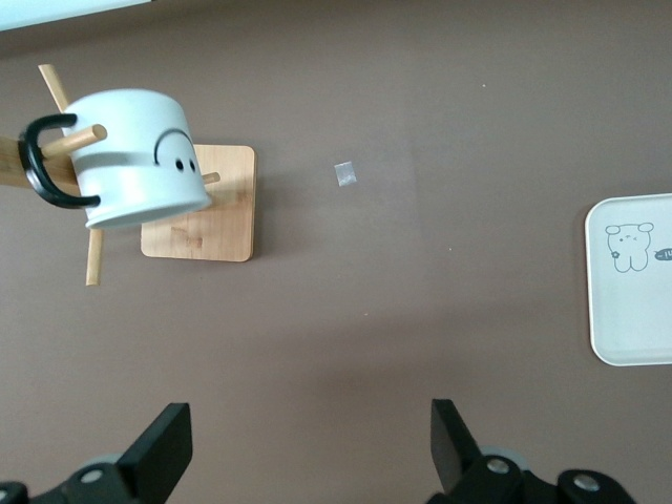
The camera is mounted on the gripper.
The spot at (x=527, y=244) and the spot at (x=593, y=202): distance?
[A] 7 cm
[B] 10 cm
[B]
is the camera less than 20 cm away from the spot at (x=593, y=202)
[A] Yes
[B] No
[B]
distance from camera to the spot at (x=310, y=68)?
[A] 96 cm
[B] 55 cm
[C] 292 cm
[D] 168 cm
[B]
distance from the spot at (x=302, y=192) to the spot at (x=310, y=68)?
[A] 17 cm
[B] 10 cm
[A]
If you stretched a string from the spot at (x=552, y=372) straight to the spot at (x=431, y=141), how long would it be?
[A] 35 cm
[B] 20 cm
[A]
